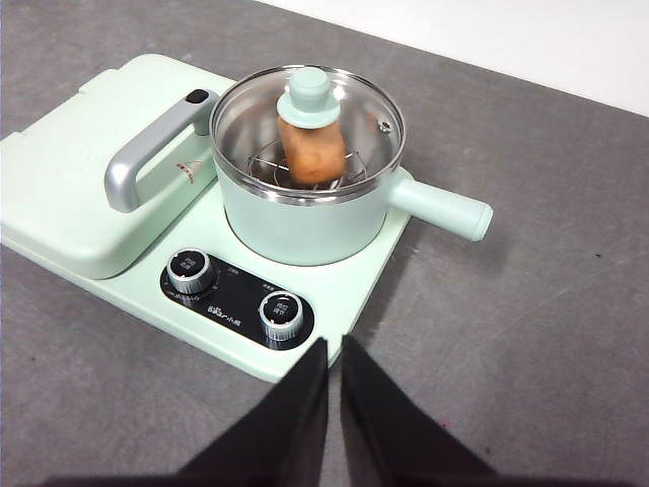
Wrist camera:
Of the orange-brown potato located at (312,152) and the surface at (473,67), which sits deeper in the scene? the surface at (473,67)
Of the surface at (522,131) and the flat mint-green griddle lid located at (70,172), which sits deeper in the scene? the surface at (522,131)
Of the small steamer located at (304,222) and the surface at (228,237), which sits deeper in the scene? the surface at (228,237)
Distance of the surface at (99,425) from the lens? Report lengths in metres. 0.358 m
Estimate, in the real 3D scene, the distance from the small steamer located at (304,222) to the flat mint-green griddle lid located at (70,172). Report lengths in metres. 0.215 m
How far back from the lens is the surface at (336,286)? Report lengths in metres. 0.382 m
